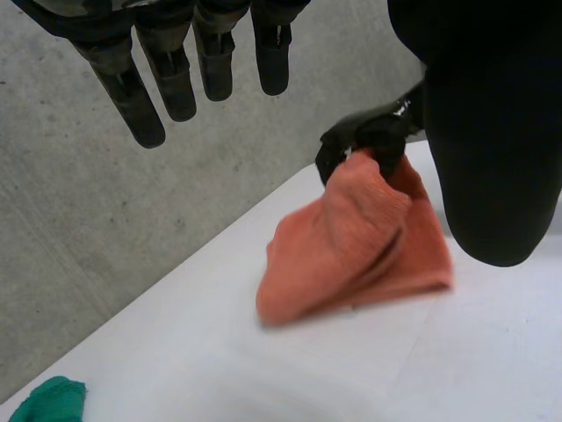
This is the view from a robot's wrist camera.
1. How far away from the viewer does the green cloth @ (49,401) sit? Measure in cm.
40.4 centimetres.
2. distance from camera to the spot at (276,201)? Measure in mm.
828 millimetres.
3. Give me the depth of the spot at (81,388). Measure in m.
0.435 metres.
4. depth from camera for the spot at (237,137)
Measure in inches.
33.7 inches.
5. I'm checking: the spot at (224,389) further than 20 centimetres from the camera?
Yes.
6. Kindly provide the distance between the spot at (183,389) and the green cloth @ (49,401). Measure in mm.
170 millimetres.
